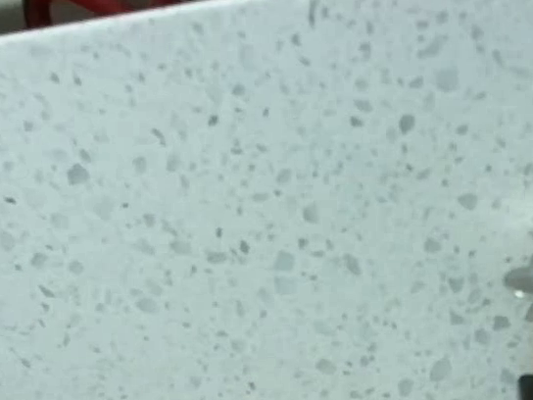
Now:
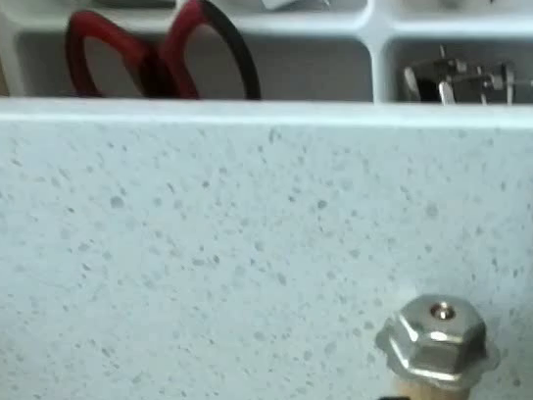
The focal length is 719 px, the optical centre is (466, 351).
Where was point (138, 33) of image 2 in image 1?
out of view
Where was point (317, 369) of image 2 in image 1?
out of view
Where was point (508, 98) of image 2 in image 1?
out of view
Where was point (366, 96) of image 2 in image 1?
hidden
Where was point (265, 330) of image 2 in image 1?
[333, 356]
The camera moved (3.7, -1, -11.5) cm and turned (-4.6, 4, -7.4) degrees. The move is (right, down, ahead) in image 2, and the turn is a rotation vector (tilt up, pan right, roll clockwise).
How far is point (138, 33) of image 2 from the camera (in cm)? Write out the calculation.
Same point in image 1: out of view, so can't triangulate
Depth by eye ≈ 35.0 cm
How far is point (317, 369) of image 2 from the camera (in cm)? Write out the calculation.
Same point in image 1: out of view, so can't triangulate
Depth by eye ≈ 30.2 cm
